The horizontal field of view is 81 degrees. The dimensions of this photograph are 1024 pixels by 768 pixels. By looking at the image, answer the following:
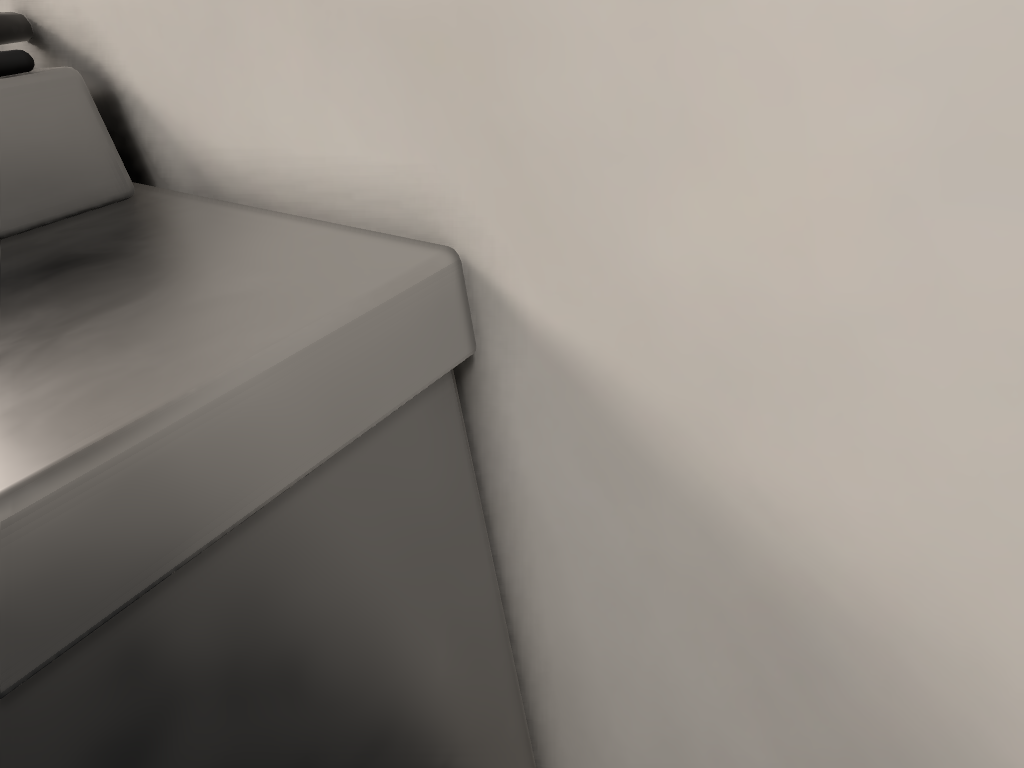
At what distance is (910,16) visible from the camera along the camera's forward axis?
16.4 centimetres

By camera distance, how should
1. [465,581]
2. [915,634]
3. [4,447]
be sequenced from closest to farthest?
[4,447] → [915,634] → [465,581]

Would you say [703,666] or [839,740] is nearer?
[839,740]

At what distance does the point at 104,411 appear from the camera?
0.757ft

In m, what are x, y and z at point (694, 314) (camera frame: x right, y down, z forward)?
(0.078, -0.030, 0.255)

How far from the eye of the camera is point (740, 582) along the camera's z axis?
32.3 cm

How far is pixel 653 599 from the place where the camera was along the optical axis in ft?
1.253

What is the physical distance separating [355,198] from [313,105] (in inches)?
2.12

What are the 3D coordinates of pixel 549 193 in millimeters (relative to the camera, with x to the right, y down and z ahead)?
(17, -86, 270)

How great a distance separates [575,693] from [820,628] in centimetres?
29.0

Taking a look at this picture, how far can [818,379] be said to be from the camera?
23.5 cm

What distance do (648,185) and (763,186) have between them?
0.146ft

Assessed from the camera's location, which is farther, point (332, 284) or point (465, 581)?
point (465, 581)

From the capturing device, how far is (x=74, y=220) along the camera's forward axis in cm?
47.0

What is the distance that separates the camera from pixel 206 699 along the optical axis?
301 millimetres

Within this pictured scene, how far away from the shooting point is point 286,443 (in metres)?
0.272

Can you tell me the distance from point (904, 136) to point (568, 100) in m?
0.119

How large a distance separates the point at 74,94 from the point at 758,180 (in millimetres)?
507

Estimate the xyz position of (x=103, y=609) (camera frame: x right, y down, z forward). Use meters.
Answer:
(-0.155, 0.086, 0.228)

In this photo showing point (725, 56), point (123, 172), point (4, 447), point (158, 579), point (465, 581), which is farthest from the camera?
point (123, 172)

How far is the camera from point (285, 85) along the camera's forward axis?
0.346m

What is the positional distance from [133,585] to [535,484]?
232 millimetres

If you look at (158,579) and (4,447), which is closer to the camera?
(4,447)
